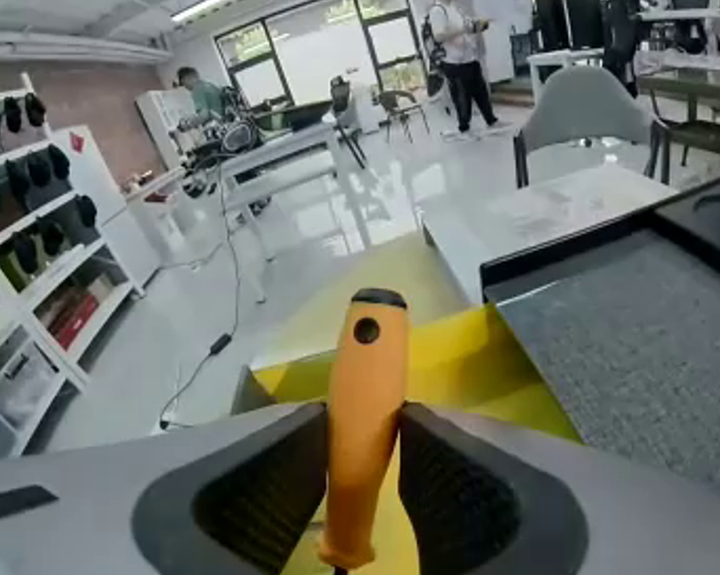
[request] Distance from the spot at 380,22 to the spot at 163,226 in metres? Just the number.
[reply] 4.7
[request] distance from camera to the spot at 380,22 in metres? Just the number.
[reply] 4.3
[request] What's the distance to the spot at 468,249 from the camera position in metres? Just the number.
[reply] 0.3
